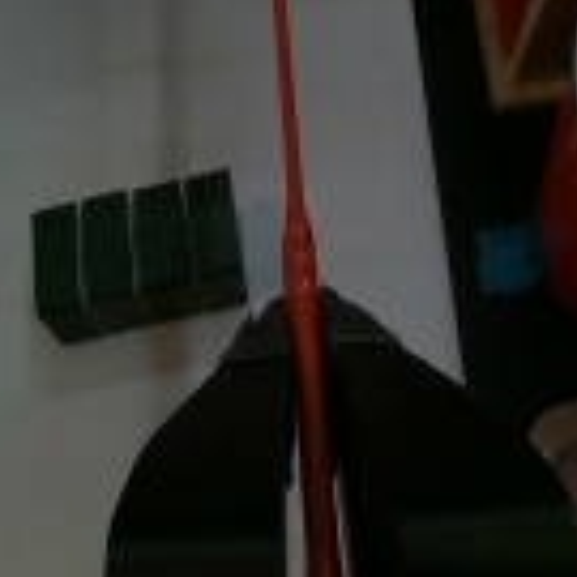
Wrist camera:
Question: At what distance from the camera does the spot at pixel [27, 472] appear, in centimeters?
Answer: 30.1 centimeters.

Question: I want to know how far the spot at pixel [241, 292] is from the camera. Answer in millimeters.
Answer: Roughly 305 millimeters.

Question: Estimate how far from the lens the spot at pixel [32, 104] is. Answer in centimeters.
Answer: I'd say 35.3 centimeters.

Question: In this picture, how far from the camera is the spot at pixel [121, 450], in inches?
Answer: Somewhere near 11.9 inches.

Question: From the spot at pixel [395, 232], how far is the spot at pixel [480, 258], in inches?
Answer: Around 1.6 inches.

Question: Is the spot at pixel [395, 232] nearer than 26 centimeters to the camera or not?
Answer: No

